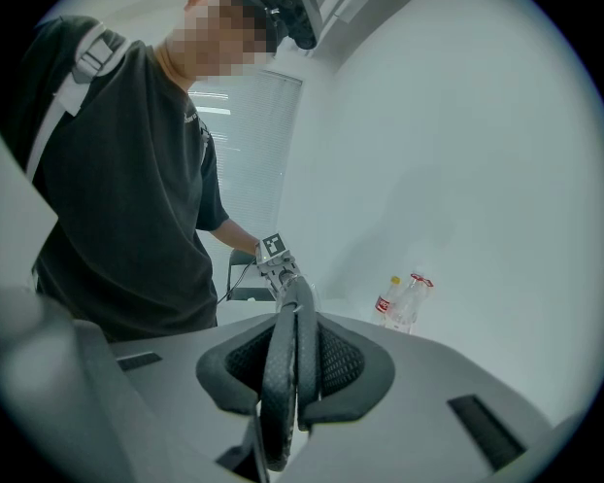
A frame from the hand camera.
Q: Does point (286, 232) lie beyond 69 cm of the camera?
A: Yes.
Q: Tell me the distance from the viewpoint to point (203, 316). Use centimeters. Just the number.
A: 20.4
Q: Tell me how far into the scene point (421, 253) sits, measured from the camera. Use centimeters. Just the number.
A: 37.0
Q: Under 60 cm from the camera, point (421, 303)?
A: Yes.
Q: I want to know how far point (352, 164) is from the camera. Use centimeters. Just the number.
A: 71.1
